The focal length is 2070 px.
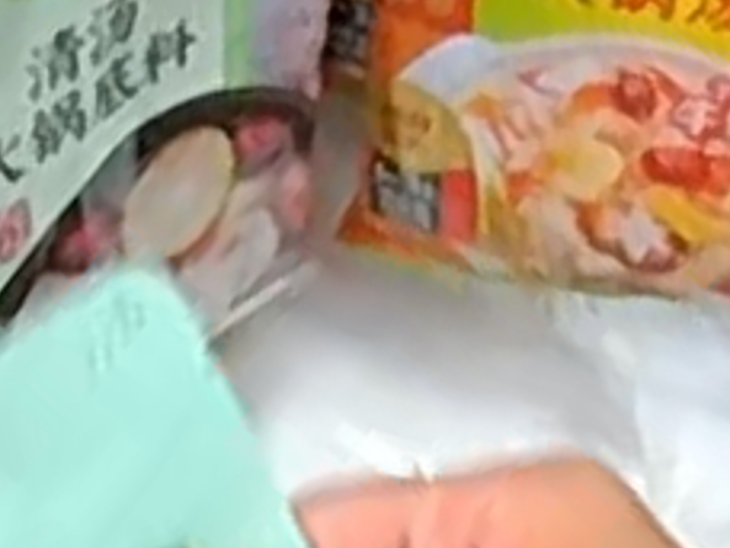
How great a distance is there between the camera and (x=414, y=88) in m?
0.593

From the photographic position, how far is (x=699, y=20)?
554 millimetres

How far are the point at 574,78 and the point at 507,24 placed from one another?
2.4 centimetres

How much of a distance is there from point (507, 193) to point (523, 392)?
101 mm

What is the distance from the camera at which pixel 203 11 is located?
0.519 metres

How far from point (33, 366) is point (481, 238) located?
0.307 meters

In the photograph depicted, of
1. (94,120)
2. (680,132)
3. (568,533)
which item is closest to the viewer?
(568,533)

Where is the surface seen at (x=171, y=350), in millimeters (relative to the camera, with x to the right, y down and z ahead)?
(-33, 13, 349)

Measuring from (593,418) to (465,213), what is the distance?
108 mm

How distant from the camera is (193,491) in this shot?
0.355 metres

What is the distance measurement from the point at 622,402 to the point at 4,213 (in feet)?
0.934

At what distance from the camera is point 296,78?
56.8 centimetres

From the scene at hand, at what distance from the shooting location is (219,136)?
0.552 m

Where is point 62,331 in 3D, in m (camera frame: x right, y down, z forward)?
(-0.050, 0.010, 0.340)

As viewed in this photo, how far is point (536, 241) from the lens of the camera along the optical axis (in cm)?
62.3

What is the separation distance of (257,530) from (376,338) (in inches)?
12.89

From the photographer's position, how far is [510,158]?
23.70 inches

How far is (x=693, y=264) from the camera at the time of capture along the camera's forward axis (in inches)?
24.22

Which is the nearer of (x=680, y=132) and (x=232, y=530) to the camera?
(x=232, y=530)

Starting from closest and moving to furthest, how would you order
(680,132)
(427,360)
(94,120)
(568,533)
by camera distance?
1. (568,533)
2. (94,120)
3. (680,132)
4. (427,360)

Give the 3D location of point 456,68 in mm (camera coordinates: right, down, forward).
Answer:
(26, -58, 585)

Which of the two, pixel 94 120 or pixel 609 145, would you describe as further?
pixel 609 145

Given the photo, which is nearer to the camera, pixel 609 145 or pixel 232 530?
pixel 232 530
